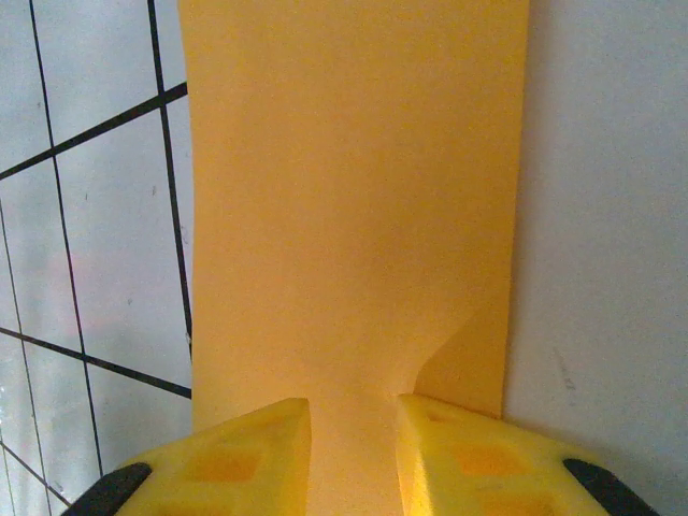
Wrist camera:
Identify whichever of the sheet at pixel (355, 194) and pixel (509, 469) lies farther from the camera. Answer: The sheet at pixel (355, 194)
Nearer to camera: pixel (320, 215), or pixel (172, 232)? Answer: Pixel (320, 215)
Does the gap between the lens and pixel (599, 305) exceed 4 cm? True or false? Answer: True
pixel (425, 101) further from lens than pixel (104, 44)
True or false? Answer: False
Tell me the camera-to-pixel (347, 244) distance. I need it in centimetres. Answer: 9.4 cm
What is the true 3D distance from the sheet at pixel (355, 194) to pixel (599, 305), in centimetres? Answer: 5.0 cm
